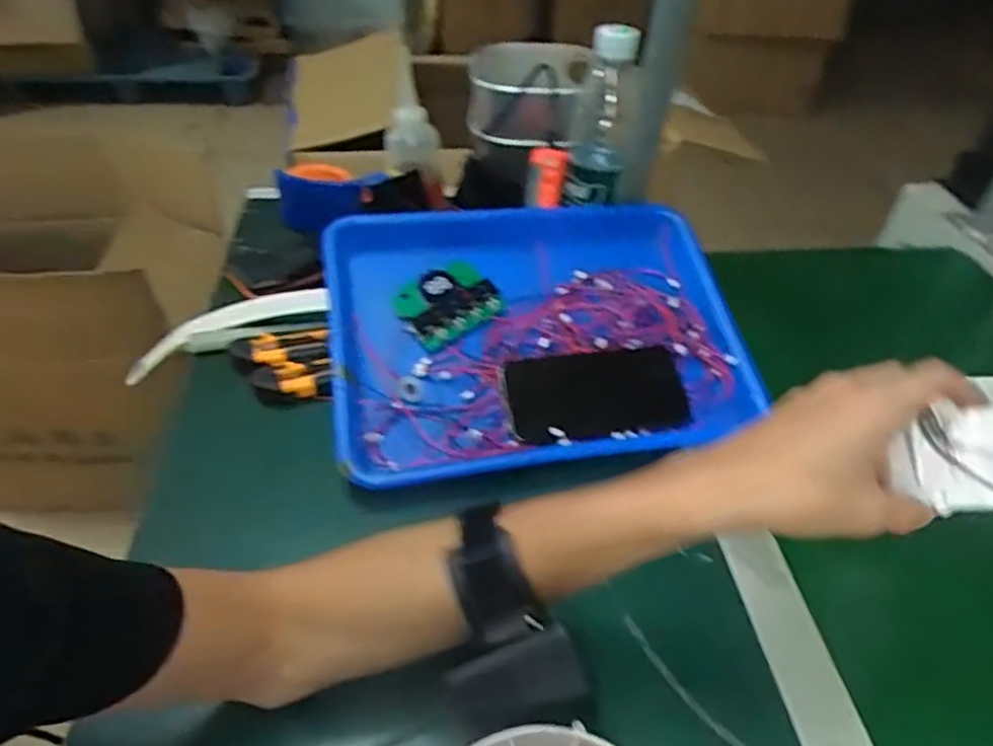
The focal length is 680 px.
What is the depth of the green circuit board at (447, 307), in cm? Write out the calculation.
Edge pixels: (404, 330), (488, 278)
True size ≈ 8.4 cm
Size in pixels = √((488 - 404)² + (330 - 278)²) = 99 px
Distance from the camera = focal length · true size / size in pixels = 680 · 8.4 / 99 = 57.7 cm
